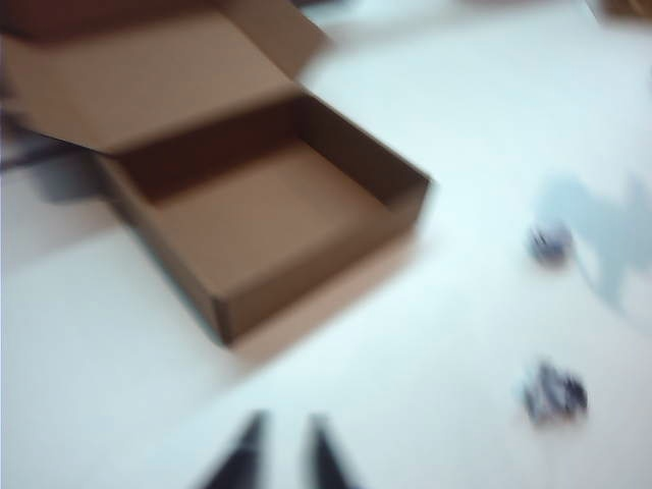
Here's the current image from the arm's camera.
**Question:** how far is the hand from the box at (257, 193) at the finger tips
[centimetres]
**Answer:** About 36.8 centimetres.

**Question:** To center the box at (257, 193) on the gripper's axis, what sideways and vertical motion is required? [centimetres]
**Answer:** Left by 6.9 centimetres and down by 9.2 centimetres.

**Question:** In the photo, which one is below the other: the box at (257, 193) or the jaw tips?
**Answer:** The jaw tips.

